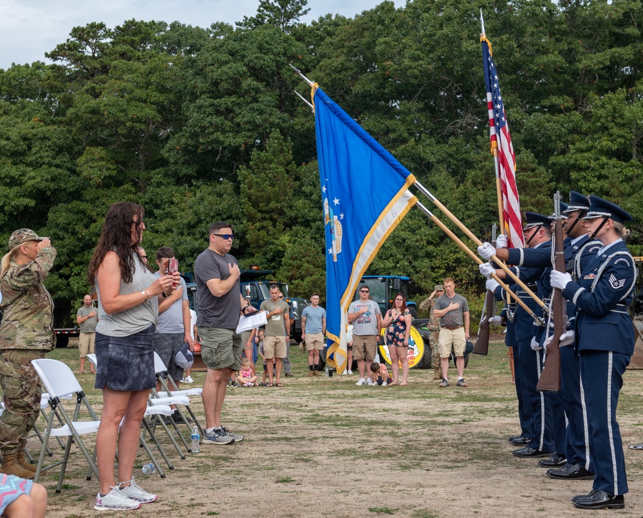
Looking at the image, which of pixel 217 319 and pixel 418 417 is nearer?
pixel 217 319

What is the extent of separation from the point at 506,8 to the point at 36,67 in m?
28.0

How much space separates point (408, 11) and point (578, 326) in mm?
35966

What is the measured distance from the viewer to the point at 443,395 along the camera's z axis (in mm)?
12695

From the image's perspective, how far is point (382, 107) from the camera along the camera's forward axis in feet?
131

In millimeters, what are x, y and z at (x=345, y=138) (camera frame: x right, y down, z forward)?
(249, -1255, 8484)

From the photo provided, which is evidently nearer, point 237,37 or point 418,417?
point 418,417

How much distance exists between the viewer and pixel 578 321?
226 inches

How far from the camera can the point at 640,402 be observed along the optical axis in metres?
11.3

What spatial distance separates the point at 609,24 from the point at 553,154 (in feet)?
20.5

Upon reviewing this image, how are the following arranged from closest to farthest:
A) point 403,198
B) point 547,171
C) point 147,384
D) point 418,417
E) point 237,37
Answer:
point 147,384, point 403,198, point 418,417, point 547,171, point 237,37

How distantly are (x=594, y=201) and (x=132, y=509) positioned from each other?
377 centimetres

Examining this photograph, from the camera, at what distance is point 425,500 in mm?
5520

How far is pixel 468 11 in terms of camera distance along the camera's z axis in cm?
3678

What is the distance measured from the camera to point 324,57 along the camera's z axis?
4222 centimetres

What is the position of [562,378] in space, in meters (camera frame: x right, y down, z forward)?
(1.86, 0.92, 6.27)

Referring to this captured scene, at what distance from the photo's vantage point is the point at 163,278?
541 cm

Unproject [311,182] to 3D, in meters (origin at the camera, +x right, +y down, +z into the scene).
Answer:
(-0.48, -3.55, 37.47)

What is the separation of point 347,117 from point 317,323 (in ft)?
30.8

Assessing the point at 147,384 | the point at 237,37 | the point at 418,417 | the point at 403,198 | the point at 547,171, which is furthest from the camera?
the point at 237,37

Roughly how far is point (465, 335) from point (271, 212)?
23435mm

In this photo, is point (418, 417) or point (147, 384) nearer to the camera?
point (147, 384)

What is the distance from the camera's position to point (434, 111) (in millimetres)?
40906
